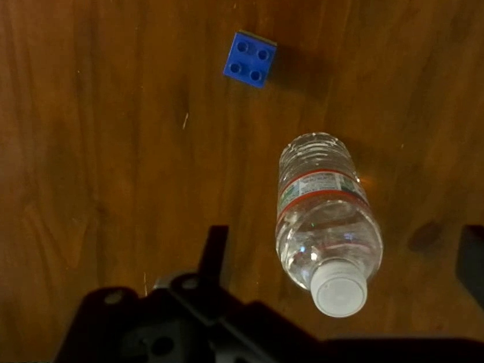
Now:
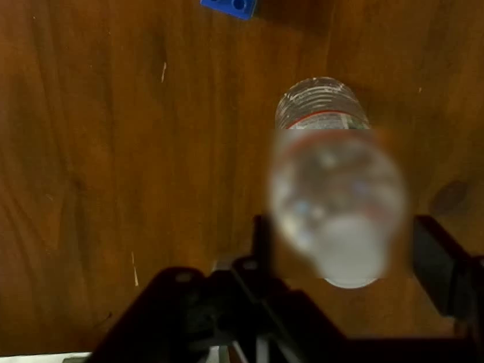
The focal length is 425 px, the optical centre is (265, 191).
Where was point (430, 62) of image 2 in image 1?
[411, 124]
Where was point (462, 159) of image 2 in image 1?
[437, 205]
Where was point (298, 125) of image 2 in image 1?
[300, 181]
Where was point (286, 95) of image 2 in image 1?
[290, 146]
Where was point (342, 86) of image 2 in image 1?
[336, 140]
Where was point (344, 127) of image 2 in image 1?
[338, 187]
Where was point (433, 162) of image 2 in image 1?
[412, 206]
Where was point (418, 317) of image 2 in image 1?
hidden
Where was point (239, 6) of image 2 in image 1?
[255, 78]
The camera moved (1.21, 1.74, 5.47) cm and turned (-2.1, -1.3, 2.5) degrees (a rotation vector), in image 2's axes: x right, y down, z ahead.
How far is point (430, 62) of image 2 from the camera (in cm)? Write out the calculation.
Same point in image 1: (411, 124)
Lens distortion: small
Corrected for the turn = (411, 124) rotated by (2.1, 1.3, -2.5) degrees = (419, 101)
Disparity in y = 101 - 62 = 39 px
Pixels from centre = 101 - 191 = -90 px
Depth = (focal length * move down - pixels from centre * move ahead) / disparity = (425 * 1.74 - (-90) * 5.47) / 39 = (739.5 - (-492.3)) / 39 = 1231.8 / 39 = 31.6 cm
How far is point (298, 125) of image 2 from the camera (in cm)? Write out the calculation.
Same point in image 1: (300, 181)
Lens distortion: small
Corrected for the turn = (300, 181) rotated by (2.1, 1.3, -2.5) degrees = (309, 164)
Disparity in y = 164 - 125 = 39 px
Pixels from centre = 164 - 191 = -27 px
Depth = (focal length * move down - pixels from centre * move ahead) / disparity = (425 * 1.74 - (-27) * 5.47) / 39 = (739.5 - (-147.69)) / 39 = 887.19 / 39 = 22.7 cm
